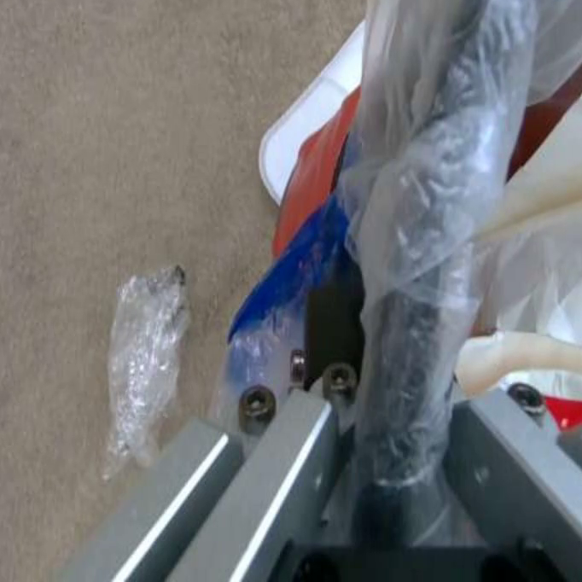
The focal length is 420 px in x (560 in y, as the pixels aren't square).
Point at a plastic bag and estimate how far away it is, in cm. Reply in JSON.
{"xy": [151, 320], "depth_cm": 38.3}
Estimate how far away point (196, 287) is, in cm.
43.6
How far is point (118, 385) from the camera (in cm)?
36.3
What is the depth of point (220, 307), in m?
0.444
